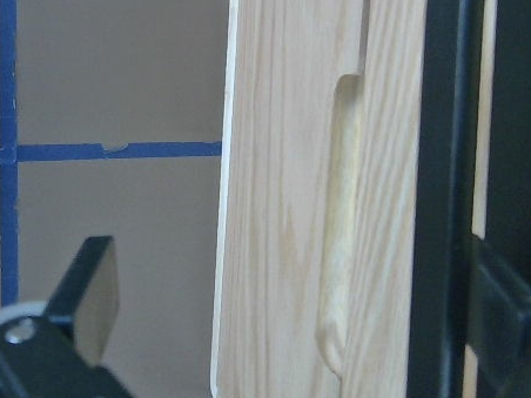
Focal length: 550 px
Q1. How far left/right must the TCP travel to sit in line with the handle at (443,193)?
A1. 3.6 cm to the right, approximately.

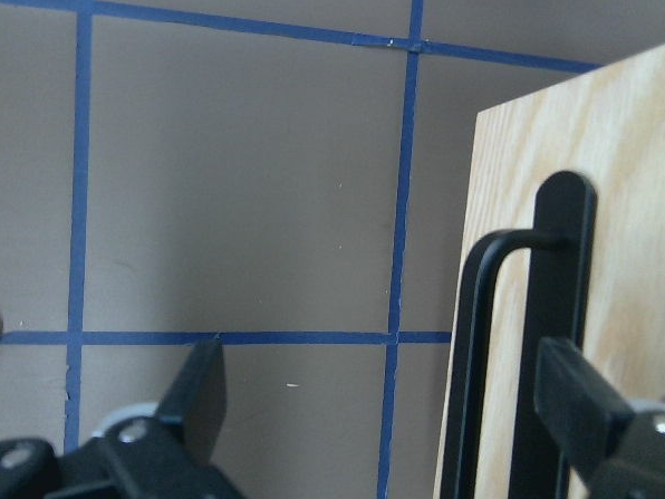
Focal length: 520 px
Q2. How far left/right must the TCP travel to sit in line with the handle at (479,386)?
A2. 3.5 cm to the right, approximately.

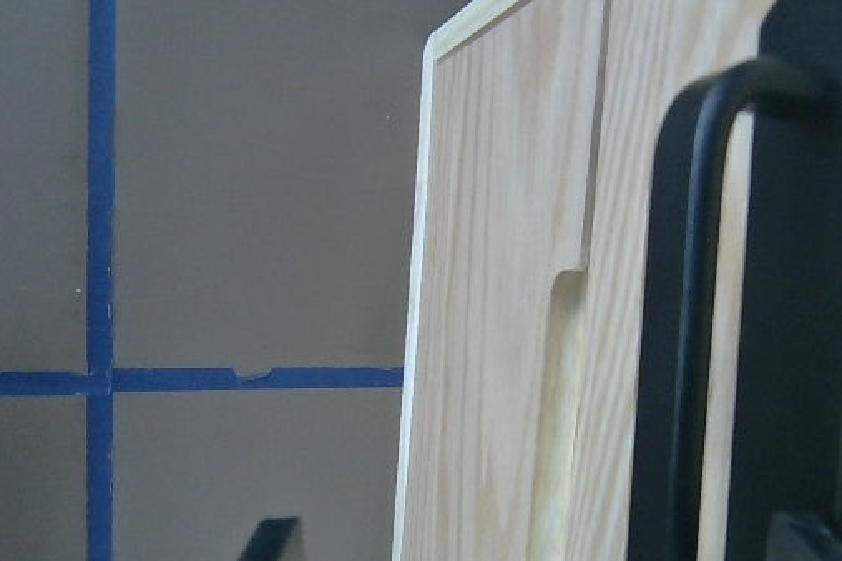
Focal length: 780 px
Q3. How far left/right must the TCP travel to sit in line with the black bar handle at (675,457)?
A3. 2.2 cm to the right, approximately.

